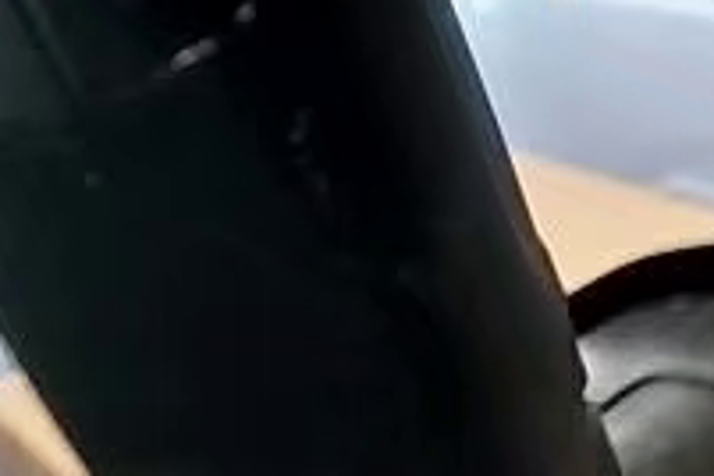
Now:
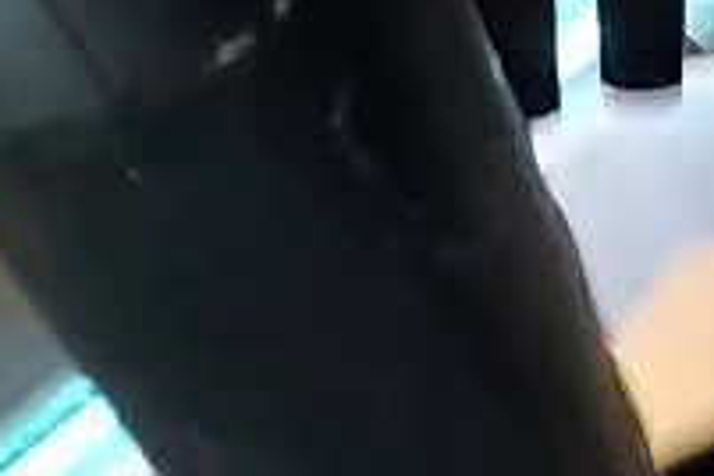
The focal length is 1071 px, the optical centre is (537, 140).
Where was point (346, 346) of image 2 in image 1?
on the gripper
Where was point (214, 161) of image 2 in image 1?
on the gripper
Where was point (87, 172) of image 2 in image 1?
on the gripper
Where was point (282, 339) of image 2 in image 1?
on the gripper
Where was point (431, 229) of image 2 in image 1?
on the gripper
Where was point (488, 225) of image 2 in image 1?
on the gripper
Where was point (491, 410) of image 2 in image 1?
on the gripper
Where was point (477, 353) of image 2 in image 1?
on the gripper
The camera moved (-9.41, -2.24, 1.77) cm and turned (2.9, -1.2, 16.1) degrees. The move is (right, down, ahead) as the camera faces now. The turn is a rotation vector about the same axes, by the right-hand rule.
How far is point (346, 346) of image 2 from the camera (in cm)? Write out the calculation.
Match in image 1: it moves with the camera, so can't triangulate
Estimated depth ≈ 6.4 cm
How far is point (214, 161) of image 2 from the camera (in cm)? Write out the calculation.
Match in image 1: it moves with the camera, so can't triangulate
Estimated depth ≈ 5.5 cm
